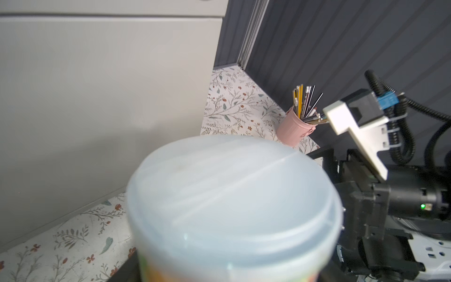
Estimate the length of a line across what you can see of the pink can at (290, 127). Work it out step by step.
Real size ~ 8.6 cm
Endpoints: (282, 121), (303, 137)
Apparent size = sqrt((303 - 282)**2 + (137 - 121)**2) = 26 px
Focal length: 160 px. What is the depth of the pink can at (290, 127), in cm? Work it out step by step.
Distance = focal length * real size / apparent size = 160 * 8.6 / 26 = 52.9 cm
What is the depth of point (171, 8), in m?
0.16
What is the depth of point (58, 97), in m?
0.16
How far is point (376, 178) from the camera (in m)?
0.17
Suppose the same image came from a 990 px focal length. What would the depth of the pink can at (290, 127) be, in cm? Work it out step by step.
Distance = focal length * real size / apparent size = 990 * 8.6 / 26 = 327.5 cm
